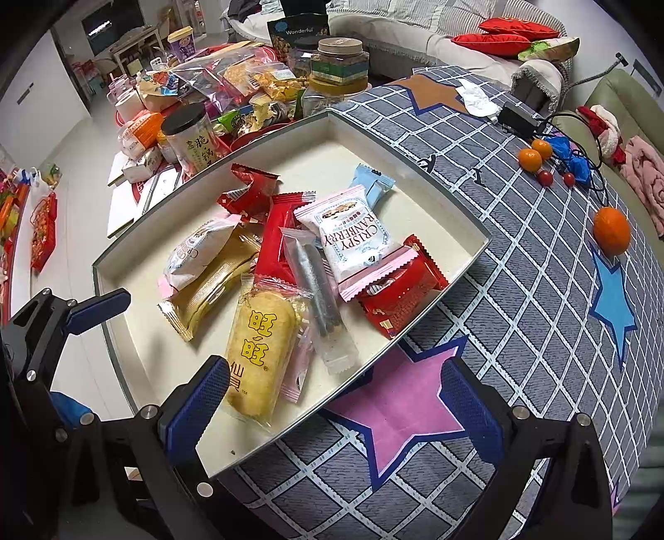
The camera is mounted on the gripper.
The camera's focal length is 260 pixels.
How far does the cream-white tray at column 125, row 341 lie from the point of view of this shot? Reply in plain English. Close to 15.5 centimeters.
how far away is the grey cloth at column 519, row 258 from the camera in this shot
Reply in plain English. Looks like 20.3 centimeters.
